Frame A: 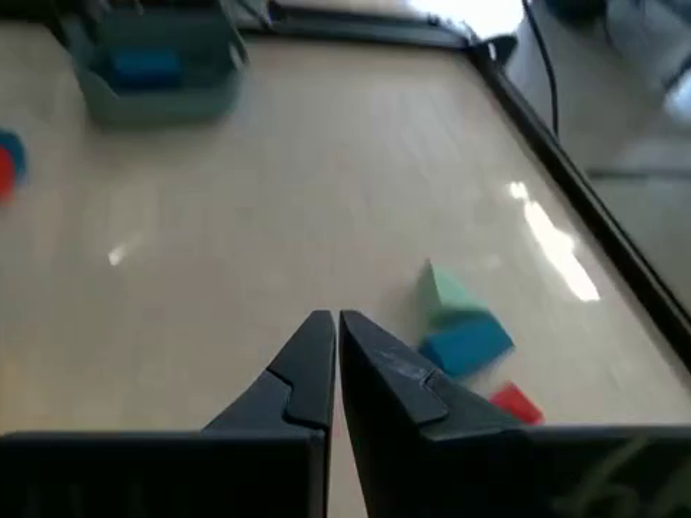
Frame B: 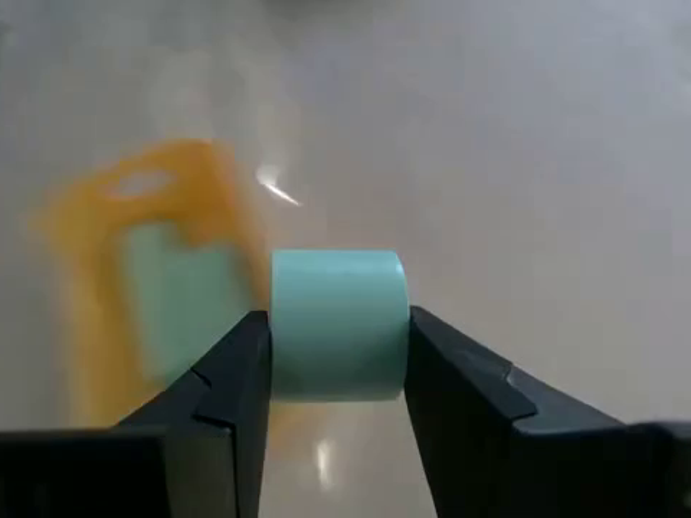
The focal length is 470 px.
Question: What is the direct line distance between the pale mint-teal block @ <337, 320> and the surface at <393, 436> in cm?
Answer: 13.6cm

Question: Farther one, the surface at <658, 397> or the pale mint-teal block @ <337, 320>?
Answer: the surface at <658, 397>

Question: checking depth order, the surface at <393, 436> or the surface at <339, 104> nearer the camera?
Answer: the surface at <393, 436>

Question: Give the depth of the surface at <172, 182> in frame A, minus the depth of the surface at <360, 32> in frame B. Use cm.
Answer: 7.2cm

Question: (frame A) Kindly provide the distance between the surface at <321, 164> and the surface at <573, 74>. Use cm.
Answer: 267.3cm

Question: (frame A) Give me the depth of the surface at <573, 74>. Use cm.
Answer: 263.1cm

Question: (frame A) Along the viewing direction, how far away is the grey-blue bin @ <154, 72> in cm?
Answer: 43.4cm

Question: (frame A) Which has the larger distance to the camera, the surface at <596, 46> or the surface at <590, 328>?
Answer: the surface at <596, 46>

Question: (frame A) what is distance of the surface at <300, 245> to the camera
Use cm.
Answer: 38.1cm

